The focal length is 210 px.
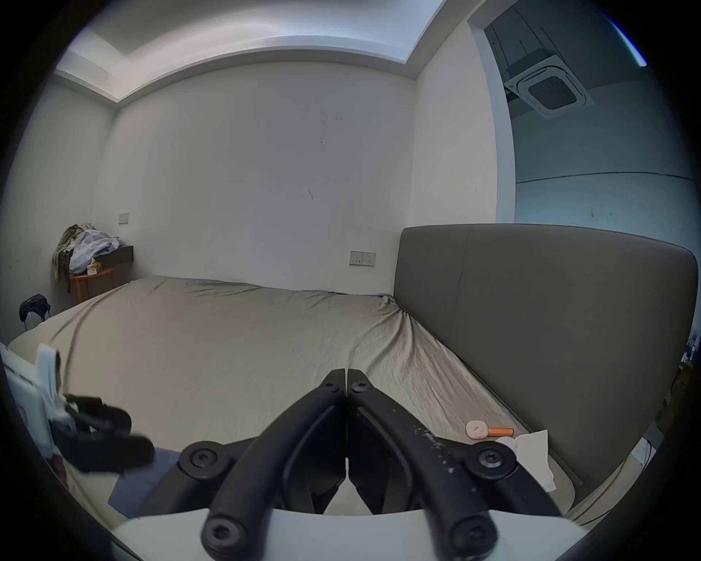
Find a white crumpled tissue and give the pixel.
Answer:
[535, 454]

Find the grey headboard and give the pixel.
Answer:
(550, 323)

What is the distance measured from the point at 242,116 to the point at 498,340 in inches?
76.60

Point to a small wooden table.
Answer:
[104,273]

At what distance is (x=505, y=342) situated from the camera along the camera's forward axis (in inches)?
18.08

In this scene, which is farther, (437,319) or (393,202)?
(393,202)

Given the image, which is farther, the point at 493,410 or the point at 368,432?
the point at 493,410

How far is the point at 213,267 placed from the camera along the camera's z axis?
129.1 centimetres

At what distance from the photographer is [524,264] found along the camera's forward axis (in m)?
0.418

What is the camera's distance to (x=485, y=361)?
1.727 feet

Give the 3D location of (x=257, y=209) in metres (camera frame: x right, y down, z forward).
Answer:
(-0.626, -0.482, 1.258)

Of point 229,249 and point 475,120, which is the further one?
point 229,249

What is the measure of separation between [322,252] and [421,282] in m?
0.690

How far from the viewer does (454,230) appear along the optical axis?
75.5 centimetres

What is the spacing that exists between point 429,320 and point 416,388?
0.433 m

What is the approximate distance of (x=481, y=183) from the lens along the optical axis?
0.659m

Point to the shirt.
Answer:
(141, 489)

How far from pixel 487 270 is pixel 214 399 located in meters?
0.842

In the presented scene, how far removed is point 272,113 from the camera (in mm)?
1106

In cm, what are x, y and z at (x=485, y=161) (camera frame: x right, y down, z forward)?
(53.4, -47.5, 61.7)

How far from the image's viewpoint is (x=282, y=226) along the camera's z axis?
130.6cm
